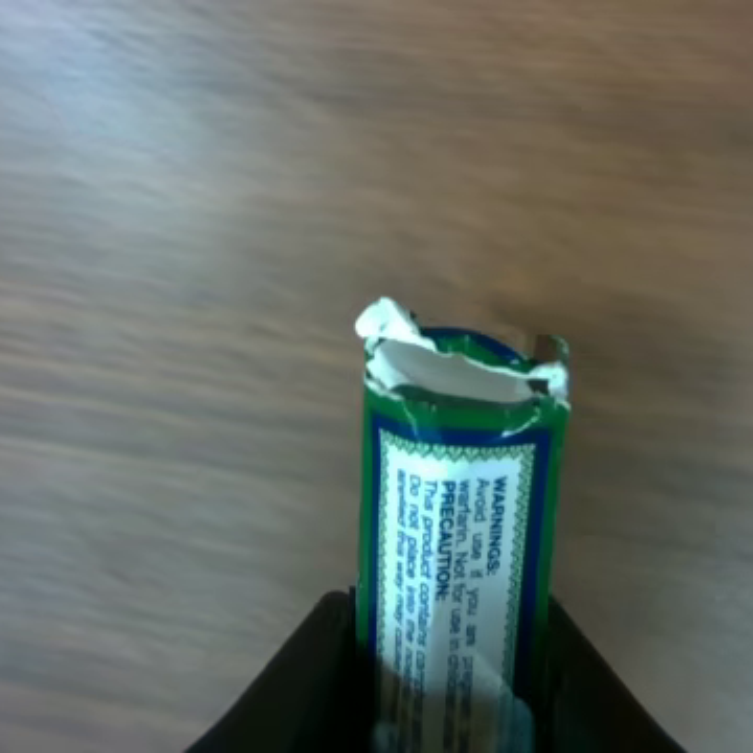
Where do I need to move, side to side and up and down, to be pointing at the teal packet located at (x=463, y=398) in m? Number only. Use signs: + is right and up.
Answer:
(0.002, 0.041)
